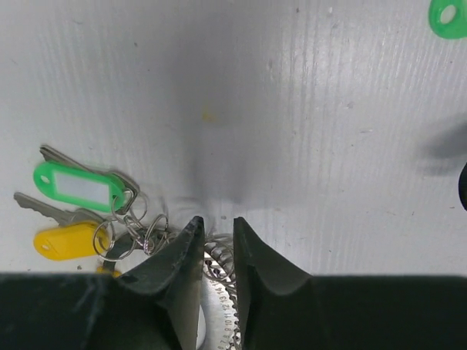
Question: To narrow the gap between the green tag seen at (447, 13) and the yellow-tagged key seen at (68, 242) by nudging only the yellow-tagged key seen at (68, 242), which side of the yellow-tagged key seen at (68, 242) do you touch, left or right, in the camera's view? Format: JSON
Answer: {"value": "left"}

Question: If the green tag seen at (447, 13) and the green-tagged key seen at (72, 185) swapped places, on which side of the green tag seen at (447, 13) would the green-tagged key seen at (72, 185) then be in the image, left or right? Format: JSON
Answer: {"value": "right"}

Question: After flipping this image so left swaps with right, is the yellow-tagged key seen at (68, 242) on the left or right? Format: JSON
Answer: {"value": "right"}

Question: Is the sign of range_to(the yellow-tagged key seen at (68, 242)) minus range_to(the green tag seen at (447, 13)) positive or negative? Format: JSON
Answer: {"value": "positive"}

